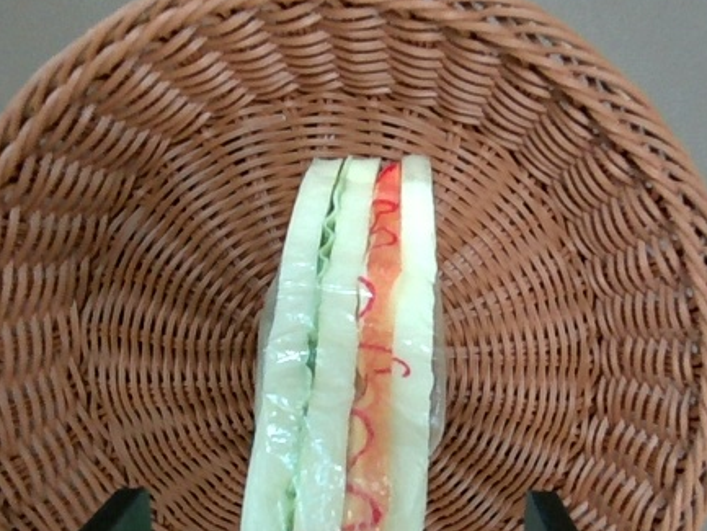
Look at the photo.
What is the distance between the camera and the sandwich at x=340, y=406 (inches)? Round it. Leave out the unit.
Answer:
7
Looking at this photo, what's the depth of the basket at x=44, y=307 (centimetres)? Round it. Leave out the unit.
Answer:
26
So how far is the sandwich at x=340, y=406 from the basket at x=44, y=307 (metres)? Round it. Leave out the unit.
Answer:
0.15
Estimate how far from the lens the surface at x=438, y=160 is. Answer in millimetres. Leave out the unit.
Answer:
254
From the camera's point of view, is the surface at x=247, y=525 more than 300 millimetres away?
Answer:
No
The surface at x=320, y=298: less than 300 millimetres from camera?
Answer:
Yes
